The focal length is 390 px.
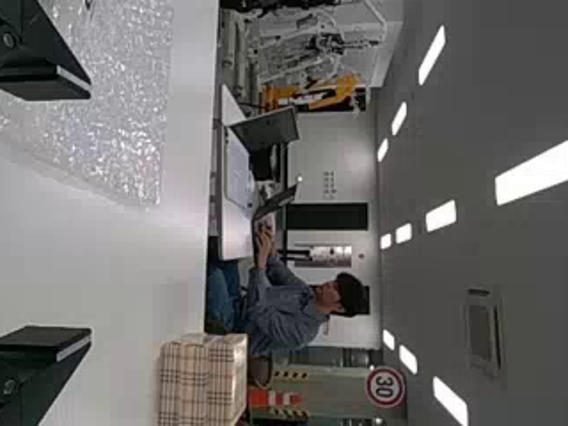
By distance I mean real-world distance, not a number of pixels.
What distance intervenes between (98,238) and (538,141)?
344.4 cm

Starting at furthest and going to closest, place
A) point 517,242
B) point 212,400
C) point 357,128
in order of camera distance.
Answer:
point 357,128, point 517,242, point 212,400

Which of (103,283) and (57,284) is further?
(103,283)

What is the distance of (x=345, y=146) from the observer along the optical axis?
26.535ft

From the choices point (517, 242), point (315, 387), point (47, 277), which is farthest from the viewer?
point (315, 387)

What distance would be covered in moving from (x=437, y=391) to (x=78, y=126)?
5.634m

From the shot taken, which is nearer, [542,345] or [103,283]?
[103,283]

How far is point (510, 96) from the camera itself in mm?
3420

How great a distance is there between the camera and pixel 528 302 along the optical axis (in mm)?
3112

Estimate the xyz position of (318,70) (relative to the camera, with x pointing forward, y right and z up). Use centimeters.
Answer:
(521.6, 46.0, 193.1)

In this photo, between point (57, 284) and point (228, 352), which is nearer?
point (57, 284)

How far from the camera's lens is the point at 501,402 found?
11.576 ft

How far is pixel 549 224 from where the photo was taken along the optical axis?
9.389 ft

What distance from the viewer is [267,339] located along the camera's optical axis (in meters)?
1.873

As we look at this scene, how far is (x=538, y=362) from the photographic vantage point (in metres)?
2.972

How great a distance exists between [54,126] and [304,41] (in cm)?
503.5

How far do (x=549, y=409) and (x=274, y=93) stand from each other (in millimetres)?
5309

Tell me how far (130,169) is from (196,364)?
25.2 cm

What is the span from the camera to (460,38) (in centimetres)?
447.2

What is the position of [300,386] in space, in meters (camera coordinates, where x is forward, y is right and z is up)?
(6.721, 0.285, -3.015)

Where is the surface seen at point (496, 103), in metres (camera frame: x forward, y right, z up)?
(3.670, 1.972, 1.020)

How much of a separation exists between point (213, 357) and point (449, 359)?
4.944 meters

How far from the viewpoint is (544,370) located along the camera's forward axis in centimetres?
290.7
